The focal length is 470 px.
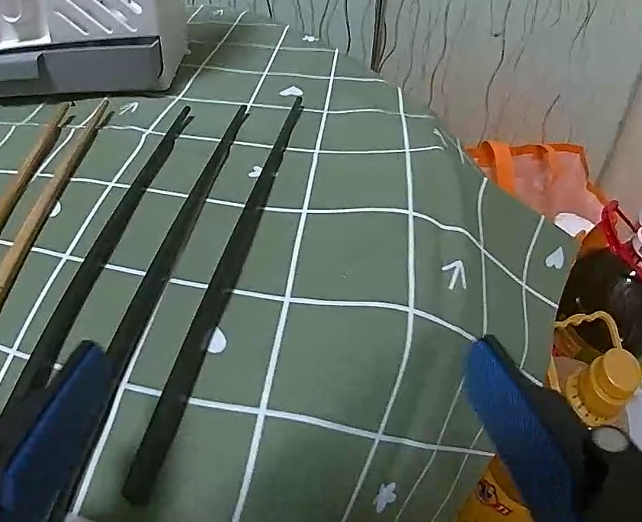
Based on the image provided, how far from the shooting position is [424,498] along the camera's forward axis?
20.0cm

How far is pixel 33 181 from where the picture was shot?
0.212 metres

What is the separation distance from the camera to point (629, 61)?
565 mm

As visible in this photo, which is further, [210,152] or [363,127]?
[363,127]

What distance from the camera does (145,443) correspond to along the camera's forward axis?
0.433ft

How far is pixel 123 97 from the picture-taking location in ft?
0.904

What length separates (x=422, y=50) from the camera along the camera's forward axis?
61.6cm

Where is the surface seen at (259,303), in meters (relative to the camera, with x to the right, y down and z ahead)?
(-0.023, 0.016, 0.176)

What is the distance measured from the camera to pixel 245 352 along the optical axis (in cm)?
16.1

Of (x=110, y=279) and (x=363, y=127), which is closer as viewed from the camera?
(x=110, y=279)

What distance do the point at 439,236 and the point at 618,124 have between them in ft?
2.163

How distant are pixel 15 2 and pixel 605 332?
547 millimetres

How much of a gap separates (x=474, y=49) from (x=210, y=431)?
25.06 inches

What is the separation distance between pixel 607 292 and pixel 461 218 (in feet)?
1.170

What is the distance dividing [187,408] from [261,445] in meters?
0.027

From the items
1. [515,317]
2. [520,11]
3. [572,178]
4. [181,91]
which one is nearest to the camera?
[515,317]

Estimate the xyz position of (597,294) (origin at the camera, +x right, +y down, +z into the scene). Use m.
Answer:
(0.315, 0.043, 0.468)

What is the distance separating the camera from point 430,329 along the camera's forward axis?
179 mm

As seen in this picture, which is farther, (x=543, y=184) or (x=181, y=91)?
(x=543, y=184)

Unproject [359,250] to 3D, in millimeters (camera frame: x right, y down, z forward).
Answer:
(16, -4, 196)

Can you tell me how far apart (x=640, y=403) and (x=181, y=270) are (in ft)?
1.592

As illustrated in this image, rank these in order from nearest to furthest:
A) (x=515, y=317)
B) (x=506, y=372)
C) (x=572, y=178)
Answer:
(x=506, y=372) → (x=515, y=317) → (x=572, y=178)

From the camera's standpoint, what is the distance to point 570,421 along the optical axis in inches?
3.04
